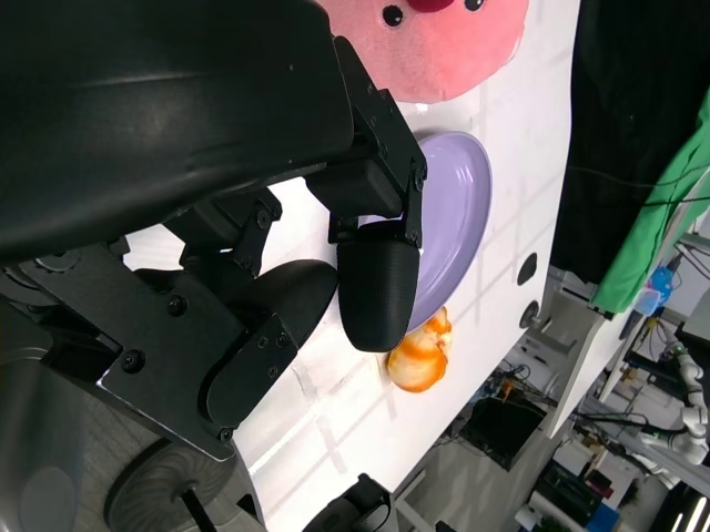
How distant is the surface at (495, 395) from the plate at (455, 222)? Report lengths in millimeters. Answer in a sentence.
Taking depth into account, the plate at (455, 222) and the surface at (495, 395) are 2497 millimeters apart.
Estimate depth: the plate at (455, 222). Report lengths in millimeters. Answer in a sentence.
The plate at (455, 222) appears at a camera distance of 462 millimeters.
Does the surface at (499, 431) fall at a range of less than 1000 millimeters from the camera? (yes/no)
no
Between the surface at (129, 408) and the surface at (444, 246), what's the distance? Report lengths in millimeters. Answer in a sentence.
The direct distance between the surface at (129, 408) and the surface at (444, 246) works out to 413 millimeters.
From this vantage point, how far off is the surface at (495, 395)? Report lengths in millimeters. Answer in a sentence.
The range from the camera to the surface at (495, 395) is 2698 millimeters.
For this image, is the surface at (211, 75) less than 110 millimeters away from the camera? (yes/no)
yes
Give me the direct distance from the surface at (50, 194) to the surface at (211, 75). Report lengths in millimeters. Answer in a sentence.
distance from the surface at (50, 194) to the surface at (211, 75) is roughly 27 millimeters
